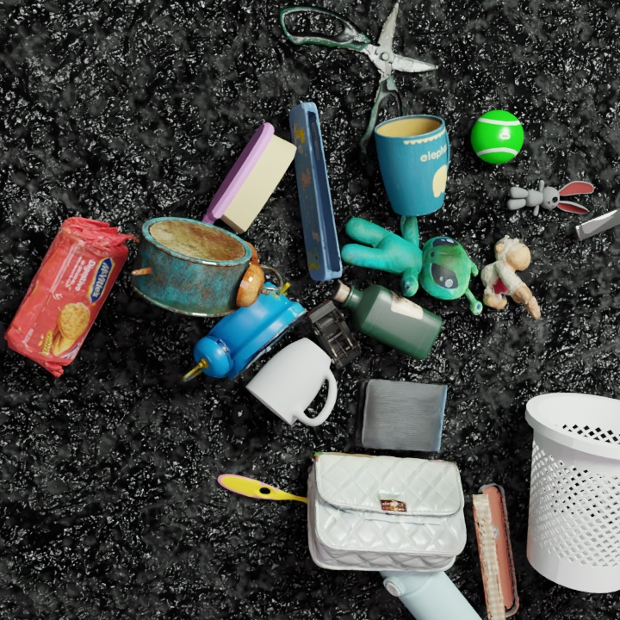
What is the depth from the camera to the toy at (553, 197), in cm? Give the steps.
Edge pixels: (508, 192), (593, 192)
Real size parallel to the image plane ≈ 11.0 cm
Apparent size = 593 - 508 = 85 px
Focal length ≈ 790 px
Distance = focal length · real size / apparent size = 790 · 11.0 / 85 = 102.2 cm
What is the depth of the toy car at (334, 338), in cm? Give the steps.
Edge pixels: (318, 305), (350, 362)
Real size parallel to the image plane ≈ 8.0 cm
Apparent size = √((350 - 318)² + (362 - 305)²) = 65 px
Distance = focal length · real size / apparent size = 790 · 8.0 / 65 = 97.2 cm
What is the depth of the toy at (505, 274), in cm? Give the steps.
Edge pixels: (519, 238), (532, 318)
Real size parallel to the image plane ≈ 10.3 cm
Apparent size = √((532 - 519)² + (318 - 238)²) = 81 px
Distance = focal length · real size / apparent size = 790 · 10.3 / 81 = 100.5 cm
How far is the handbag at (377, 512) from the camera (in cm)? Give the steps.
Edge pixels: (307, 512), (463, 512)
Real size parallel to the image plane ≈ 19.0 cm
Apparent size = 463 - 307 = 156 px
Distance = focal length · real size / apparent size = 790 · 19.0 / 156 = 96.2 cm
